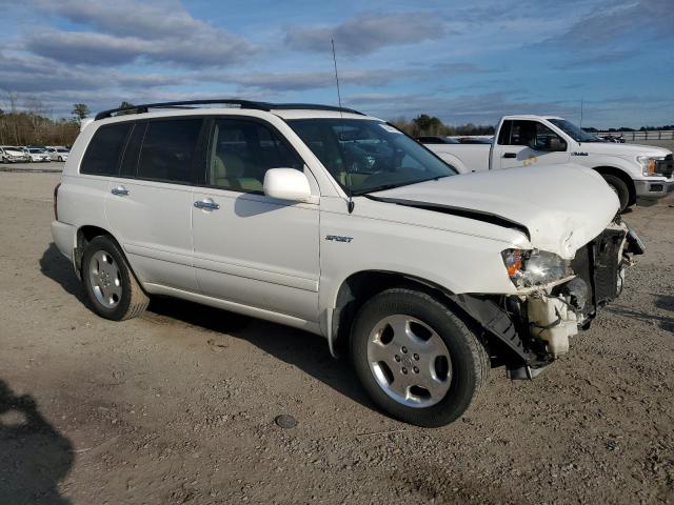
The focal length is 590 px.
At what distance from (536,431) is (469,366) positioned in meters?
0.64

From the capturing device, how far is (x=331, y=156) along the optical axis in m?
4.06

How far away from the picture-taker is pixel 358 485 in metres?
3.02

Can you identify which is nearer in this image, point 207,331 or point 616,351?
point 616,351

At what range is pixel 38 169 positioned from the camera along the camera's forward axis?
122 feet

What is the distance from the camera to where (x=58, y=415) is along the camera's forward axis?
3.77m

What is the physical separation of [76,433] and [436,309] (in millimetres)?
2252

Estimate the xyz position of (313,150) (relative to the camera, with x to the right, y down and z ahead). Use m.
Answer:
(-0.16, -0.68, 4.00)

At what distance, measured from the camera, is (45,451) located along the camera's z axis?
335 centimetres

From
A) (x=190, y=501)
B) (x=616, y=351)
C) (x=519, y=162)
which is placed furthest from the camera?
(x=519, y=162)

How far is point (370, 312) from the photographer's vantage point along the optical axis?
3559mm

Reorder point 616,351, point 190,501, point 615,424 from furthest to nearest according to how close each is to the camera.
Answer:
point 616,351 > point 615,424 > point 190,501

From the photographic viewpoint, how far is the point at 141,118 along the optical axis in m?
5.17

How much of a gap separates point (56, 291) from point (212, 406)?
360cm

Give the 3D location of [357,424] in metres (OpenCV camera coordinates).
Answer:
(0.12, 1.05, 3.61)

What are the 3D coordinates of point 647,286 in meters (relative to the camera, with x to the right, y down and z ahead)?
(3.14, 0.35, 6.01)

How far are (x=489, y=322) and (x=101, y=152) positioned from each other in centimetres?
397

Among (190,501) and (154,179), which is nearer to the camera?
(190,501)

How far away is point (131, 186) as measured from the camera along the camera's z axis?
5000 millimetres

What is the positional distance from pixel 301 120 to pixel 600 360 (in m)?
2.77

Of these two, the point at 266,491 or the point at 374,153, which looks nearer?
the point at 266,491

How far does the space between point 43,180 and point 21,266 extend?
19.8 meters

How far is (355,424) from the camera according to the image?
3609mm
